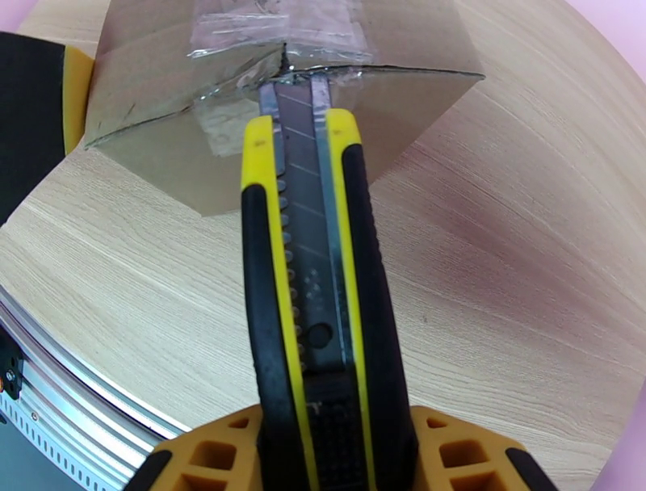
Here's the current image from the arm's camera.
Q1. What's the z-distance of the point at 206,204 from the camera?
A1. 0.201 m

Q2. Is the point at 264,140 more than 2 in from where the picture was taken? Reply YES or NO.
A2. YES

